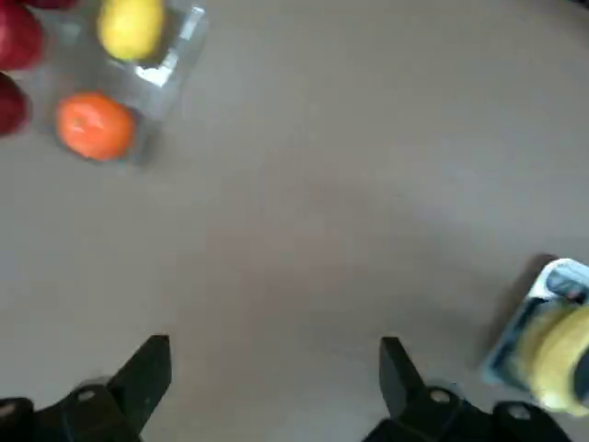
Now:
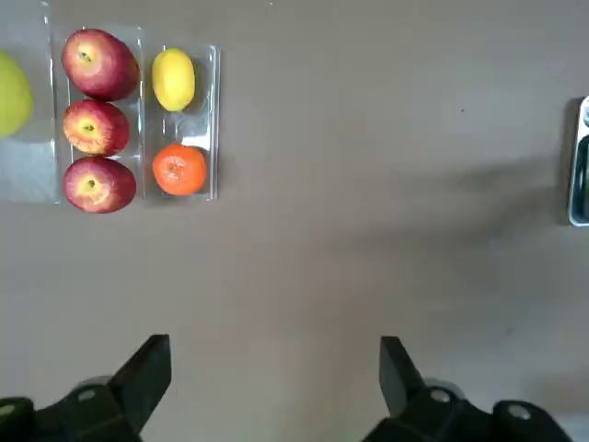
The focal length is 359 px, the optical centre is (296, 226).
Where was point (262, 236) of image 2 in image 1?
[168, 237]
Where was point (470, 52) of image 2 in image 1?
[469, 150]
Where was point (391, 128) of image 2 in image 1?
[355, 189]
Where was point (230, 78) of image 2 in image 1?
[206, 52]
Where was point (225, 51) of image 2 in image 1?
[215, 20]
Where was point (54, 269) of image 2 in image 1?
out of view
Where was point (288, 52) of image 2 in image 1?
[282, 56]
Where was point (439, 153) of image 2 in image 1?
[391, 237]
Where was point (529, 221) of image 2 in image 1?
[448, 346]
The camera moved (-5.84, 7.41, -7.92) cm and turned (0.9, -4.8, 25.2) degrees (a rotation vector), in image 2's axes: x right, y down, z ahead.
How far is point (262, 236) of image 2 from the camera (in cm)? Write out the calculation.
In image 1: (168, 237)
Lens distortion: small
Without the rotation = (168, 237) rotated by (-0.9, 4.8, -25.2) degrees = (217, 288)
Parallax in y = 288 - 236 = 52 px
Pixels from centre = 288 - 226 = 62 px
Depth = (focal length × move down - pixels from centre × move ahead) / parallax = (359 × 7.41 - 62 × (-7.92)) / 52 = (2660.19 - (-491.04)) / 52 = 3151.23 / 52 = 60.6 cm
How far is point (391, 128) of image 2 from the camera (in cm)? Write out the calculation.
In image 1: (355, 189)
Lens distortion: small
Without the rotation = (355, 189) rotated by (-0.9, 4.8, -25.2) degrees = (365, 166)
Parallax in y = 166 - 128 = 38 px
Pixels from centre = 166 - 226 = -60 px
Depth = (focal length × move down - pixels from centre × move ahead) / parallax = (359 × 7.41 - (-60) × (-7.92)) / 38 = (2660.19 - 475.2) / 38 = 2184.99 / 38 = 57.5 cm
